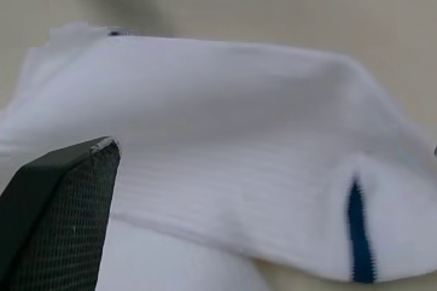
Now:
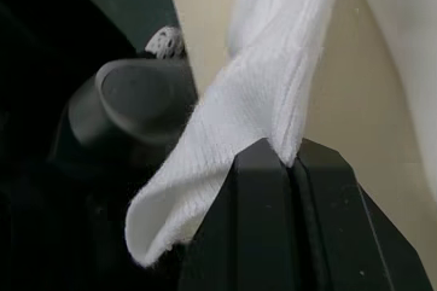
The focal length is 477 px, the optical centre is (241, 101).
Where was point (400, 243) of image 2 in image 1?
on the gripper
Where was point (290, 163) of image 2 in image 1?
on the gripper
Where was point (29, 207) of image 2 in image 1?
out of view
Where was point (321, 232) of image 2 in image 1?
on the gripper
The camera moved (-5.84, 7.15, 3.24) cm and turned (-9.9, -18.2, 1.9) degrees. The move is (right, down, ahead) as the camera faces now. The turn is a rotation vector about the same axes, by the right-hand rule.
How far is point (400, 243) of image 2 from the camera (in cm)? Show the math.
In image 1: it moves with the camera, so can't triangulate
Depth ≈ 6.5 cm
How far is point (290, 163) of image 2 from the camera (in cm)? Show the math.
In image 1: it moves with the camera, so can't triangulate
Depth ≈ 8.1 cm
